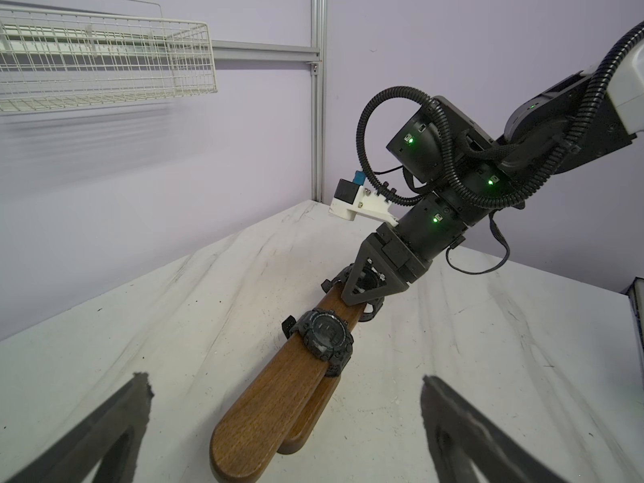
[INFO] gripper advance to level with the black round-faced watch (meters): 0.149
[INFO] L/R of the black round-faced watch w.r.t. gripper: right
